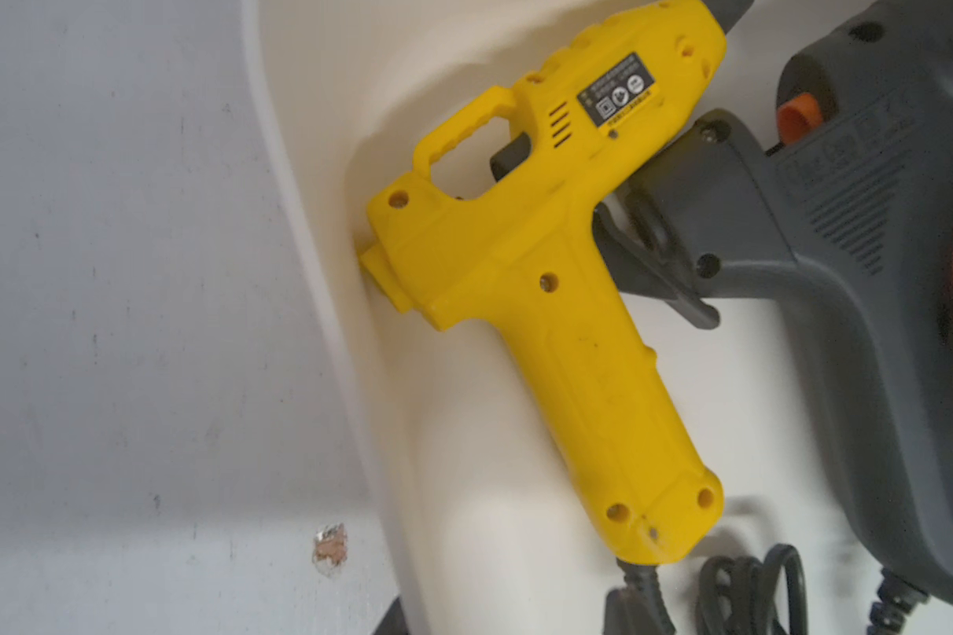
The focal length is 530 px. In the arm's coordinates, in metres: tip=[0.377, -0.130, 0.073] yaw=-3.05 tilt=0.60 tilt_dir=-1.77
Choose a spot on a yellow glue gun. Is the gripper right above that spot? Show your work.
Yellow glue gun: at (496, 258)
Spot straight below the gripper: (428, 496)
Error right in the image ≈ 0.013 m
Error up in the image ≈ 0.059 m
Image right, in the arm's axes = (cos(yaw), sin(yaw)) = (cos(-3.05), sin(-3.05)) = (-0.996, -0.091)
Image up, in the arm's axes = (-sin(yaw), cos(yaw)) = (0.091, -0.996)
Move = error right × image right + error up × image up = 0.013 × (-0.996, -0.091) + 0.059 × (0.091, -0.996) = (-0.008, -0.060) m
Goal = tip + move = (0.377, -0.130) + (-0.008, -0.060) = (0.369, -0.190) m
Distance to move = √((-0.008)² + (-0.060)²) = 0.061 m
Lined up (within 0.02 m)? 0.061 ≥ 0.02, so no
